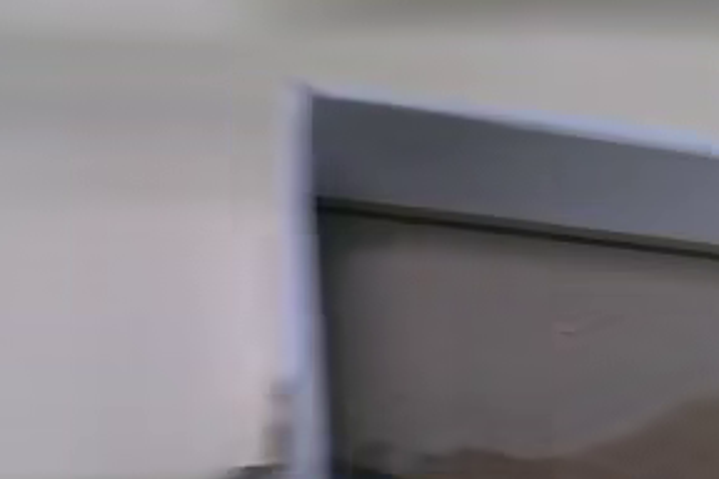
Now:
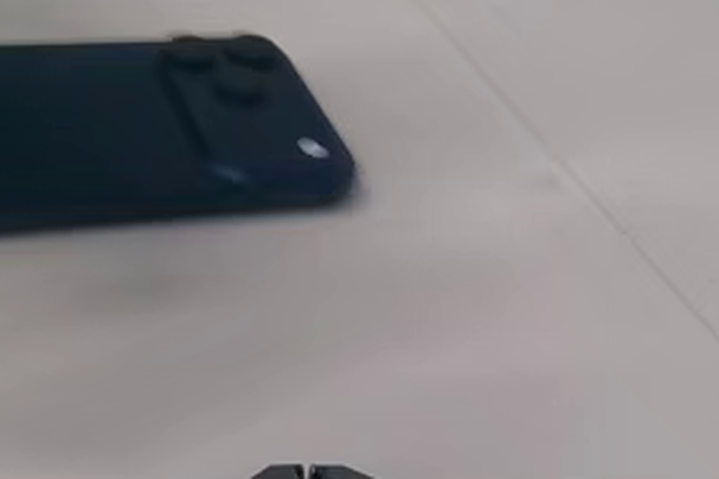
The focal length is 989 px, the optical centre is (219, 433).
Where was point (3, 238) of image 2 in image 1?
out of view
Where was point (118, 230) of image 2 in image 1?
out of view
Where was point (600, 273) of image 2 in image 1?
out of view
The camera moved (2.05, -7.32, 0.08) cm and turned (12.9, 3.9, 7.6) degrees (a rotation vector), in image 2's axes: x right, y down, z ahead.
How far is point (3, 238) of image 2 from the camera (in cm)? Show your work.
Match in image 1: out of view, so can't triangulate
Depth by eye ≈ 24.7 cm
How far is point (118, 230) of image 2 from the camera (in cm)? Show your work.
Match in image 1: out of view, so can't triangulate
Depth by eye ≈ 25.6 cm
